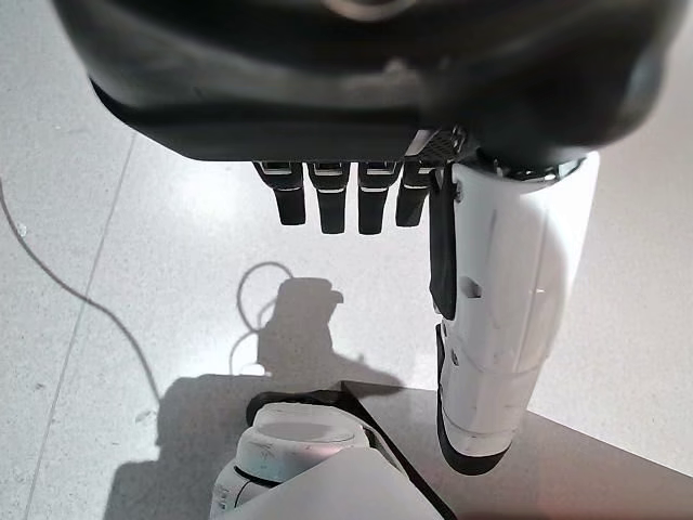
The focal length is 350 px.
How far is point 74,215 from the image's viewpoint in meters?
0.506

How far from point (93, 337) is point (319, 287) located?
1.008ft

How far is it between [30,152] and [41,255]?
6.49 inches

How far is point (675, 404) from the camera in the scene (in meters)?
0.609

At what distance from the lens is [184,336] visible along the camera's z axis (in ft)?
1.584

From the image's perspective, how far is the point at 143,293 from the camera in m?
0.490

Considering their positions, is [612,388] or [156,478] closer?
[156,478]

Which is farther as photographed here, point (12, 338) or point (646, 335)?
point (646, 335)

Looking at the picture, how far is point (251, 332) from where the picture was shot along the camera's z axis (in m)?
0.502

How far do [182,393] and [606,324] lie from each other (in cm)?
70.1

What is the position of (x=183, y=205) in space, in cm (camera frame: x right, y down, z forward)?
(-26.4, -7.5, 53.8)

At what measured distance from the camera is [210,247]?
0.527 metres

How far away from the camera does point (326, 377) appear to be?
0.503 meters

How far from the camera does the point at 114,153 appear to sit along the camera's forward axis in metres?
0.542

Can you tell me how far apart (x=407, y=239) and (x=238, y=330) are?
0.305 meters

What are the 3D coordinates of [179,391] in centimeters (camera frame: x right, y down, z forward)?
(-23.2, 18.1, 46.2)

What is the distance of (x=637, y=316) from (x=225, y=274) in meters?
0.728

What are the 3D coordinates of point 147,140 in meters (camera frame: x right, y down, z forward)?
(-0.330, -0.181, 0.558)

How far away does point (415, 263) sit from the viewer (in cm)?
59.0

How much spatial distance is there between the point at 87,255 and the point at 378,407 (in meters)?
0.465
